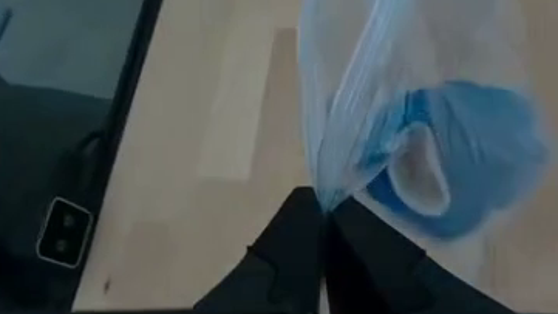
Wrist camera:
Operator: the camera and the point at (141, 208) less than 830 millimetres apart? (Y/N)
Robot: Y
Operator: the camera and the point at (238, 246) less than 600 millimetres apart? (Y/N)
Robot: Y
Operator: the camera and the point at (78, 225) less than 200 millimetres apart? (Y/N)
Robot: N
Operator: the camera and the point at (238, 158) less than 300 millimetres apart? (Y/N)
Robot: N
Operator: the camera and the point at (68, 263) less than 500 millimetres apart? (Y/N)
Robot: Y
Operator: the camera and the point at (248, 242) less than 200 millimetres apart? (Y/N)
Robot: N
